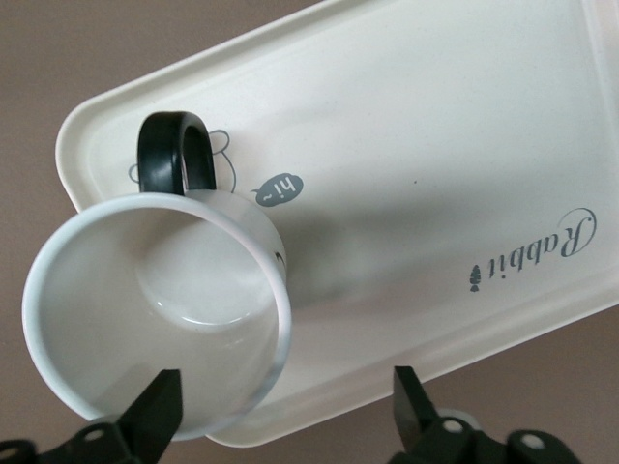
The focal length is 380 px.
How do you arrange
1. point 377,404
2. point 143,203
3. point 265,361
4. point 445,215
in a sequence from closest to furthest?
point 143,203 < point 265,361 < point 445,215 < point 377,404

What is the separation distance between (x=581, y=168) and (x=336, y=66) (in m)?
0.157

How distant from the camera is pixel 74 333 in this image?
149 mm

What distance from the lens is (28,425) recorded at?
0.769 ft

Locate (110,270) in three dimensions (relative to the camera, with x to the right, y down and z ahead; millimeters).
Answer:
(-93, 16, 171)

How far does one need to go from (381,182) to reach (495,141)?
7.0cm

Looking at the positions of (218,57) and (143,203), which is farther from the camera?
(218,57)

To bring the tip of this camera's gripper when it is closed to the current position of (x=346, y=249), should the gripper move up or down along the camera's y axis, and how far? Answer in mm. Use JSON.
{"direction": "up", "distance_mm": 54}

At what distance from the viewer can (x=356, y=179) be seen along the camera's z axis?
215 mm

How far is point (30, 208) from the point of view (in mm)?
211

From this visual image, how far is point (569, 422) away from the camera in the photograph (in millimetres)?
254

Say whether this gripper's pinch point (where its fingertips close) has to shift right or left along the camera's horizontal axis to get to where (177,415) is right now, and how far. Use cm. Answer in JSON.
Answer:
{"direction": "left", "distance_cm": 4.3}

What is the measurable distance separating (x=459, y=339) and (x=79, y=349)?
20.7 cm

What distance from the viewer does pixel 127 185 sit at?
20.8 centimetres

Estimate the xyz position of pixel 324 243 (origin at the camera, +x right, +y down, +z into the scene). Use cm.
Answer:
(0.7, 0.4, 22.1)

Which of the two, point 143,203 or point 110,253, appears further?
point 110,253

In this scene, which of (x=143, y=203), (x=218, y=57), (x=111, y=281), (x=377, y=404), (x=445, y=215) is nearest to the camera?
(x=143, y=203)

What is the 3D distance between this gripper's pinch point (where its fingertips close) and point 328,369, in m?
0.076

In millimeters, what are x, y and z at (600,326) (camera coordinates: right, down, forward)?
(187, 58, 241)

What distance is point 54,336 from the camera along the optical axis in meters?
0.140

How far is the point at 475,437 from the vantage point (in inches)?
4.02

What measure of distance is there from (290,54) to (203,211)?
11.7 cm

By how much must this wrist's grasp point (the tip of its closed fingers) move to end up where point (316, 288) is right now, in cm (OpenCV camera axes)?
(1.3, -3.1, 6.1)

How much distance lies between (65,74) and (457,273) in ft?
0.816

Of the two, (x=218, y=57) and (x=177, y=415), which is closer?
(x=177, y=415)

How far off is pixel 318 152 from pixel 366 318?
10.4 centimetres

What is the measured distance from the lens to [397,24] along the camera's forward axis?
0.659 feet
